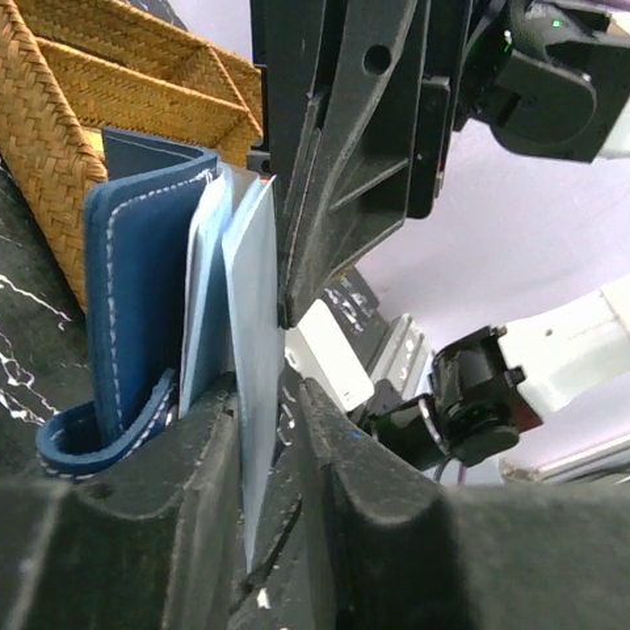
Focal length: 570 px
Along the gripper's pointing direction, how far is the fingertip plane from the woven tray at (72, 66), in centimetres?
27.3 cm along the approach axis.
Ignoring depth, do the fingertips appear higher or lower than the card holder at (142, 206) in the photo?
The fingertips are lower in the photo.
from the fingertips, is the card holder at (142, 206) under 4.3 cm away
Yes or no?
No
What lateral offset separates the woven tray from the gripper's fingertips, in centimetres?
Probably 12.8 cm to the left.
